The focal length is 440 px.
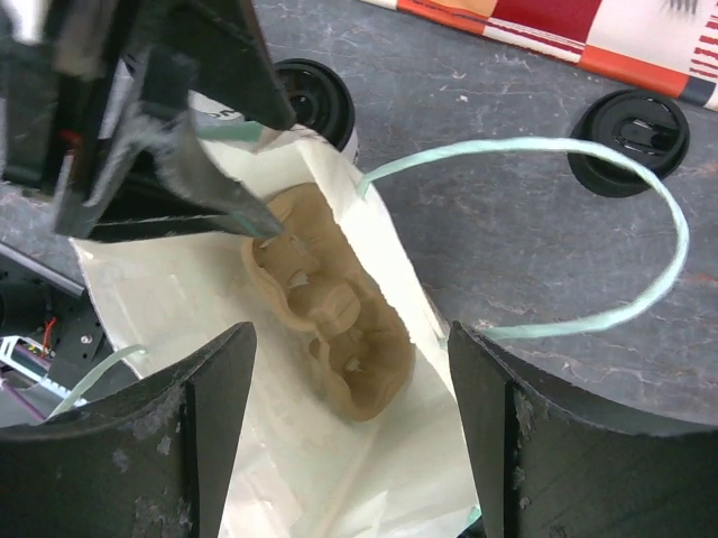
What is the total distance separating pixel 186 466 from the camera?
0.090 m

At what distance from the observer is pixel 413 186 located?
444 mm

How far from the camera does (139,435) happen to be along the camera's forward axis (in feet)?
0.231

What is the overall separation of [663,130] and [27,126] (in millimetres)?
432

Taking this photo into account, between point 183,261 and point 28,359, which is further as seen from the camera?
point 28,359

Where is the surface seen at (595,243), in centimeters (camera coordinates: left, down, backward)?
(-22.5, -2.5, -41.1)

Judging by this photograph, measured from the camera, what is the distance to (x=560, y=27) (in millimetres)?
412

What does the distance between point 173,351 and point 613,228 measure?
15.37 inches

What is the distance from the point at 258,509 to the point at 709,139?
1.559 feet

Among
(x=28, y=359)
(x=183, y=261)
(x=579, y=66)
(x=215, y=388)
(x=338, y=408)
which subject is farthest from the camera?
(x=28, y=359)

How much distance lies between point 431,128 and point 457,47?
85mm

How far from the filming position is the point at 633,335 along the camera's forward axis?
1.324ft

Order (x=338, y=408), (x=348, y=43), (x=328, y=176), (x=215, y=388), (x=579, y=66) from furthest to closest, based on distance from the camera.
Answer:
(x=348, y=43)
(x=579, y=66)
(x=338, y=408)
(x=328, y=176)
(x=215, y=388)

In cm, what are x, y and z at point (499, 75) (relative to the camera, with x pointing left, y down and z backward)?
(-14.1, -19.2, -43.0)

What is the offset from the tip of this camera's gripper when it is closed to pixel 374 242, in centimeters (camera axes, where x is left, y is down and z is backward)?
(-1.0, -3.4, -6.7)

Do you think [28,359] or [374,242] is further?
[28,359]

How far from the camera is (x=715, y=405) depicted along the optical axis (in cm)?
39.0

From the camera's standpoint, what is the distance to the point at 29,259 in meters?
0.525

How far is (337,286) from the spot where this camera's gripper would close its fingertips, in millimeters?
221

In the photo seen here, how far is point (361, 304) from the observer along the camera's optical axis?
1.304 ft

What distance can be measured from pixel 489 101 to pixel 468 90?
2.4 centimetres

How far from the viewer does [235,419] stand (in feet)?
0.406

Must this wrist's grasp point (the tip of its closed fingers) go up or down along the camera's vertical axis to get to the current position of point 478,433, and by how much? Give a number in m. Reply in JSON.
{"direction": "down", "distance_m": 0.022}

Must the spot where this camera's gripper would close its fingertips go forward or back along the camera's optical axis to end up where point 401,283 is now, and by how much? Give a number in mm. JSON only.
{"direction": "forward", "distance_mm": 67}

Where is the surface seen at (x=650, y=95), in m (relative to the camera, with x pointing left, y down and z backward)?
(-0.249, -0.148, -0.368)

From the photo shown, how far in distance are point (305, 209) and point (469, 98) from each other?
21.5cm

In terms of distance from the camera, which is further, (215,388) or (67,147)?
(67,147)
